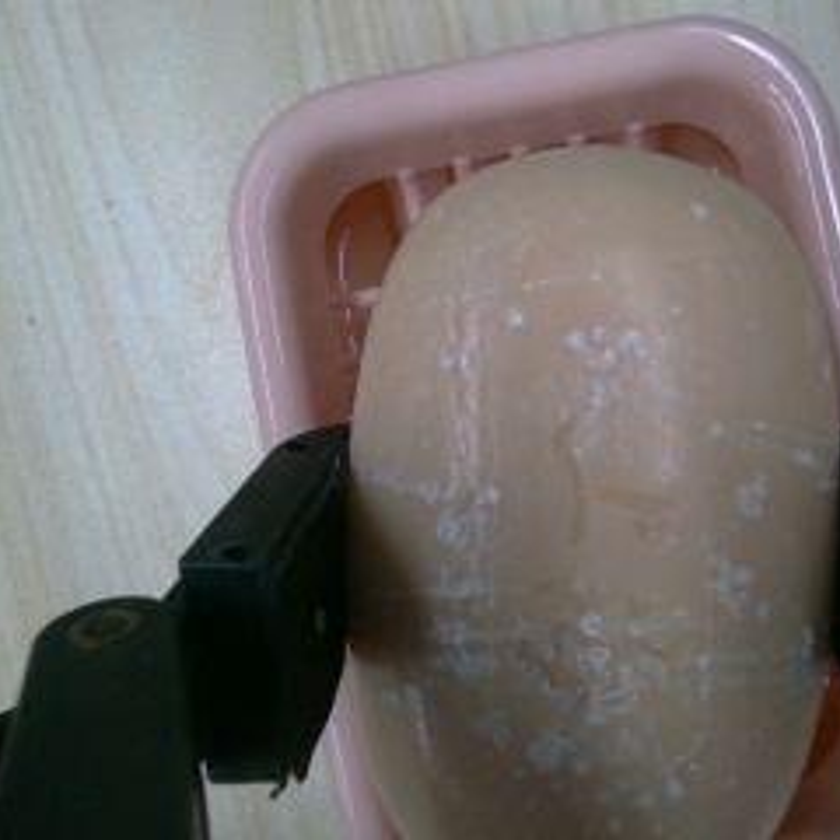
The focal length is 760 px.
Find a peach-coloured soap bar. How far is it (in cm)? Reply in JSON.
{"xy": [593, 505], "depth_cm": 7.4}
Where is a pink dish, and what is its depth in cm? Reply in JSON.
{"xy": [684, 85], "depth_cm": 10.3}
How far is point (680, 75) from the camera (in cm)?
10.2
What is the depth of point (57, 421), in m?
0.139
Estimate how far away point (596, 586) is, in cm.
7.4
